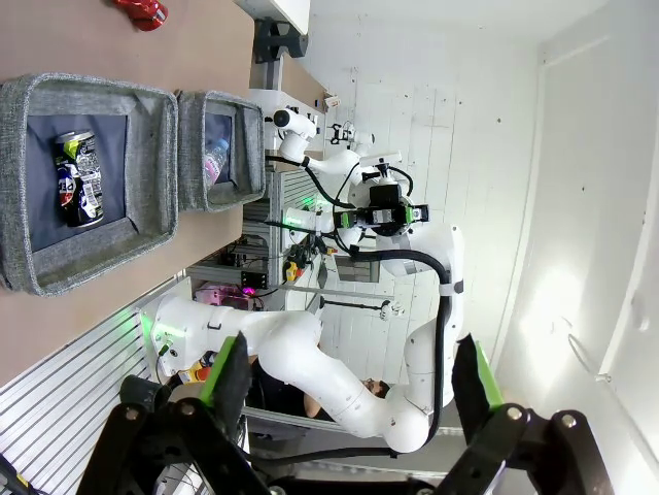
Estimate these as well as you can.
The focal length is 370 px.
From the lens, the blue cap at (222,144) is about 29.2 inches away.
The blue cap at (222,144) and the spot at (228,281) sit about 54.5 inches from each other.
The dark crushed can at (77,178) is at a depth of 14.2 inches.
A straight line from the dark crushed can at (77,178) to the spot at (210,232) would be 18.0 inches long.
The camera's distance to the spot at (263,301) comes out to 85.6 inches.
The spot at (305,384) sits 30.2 inches from the camera.
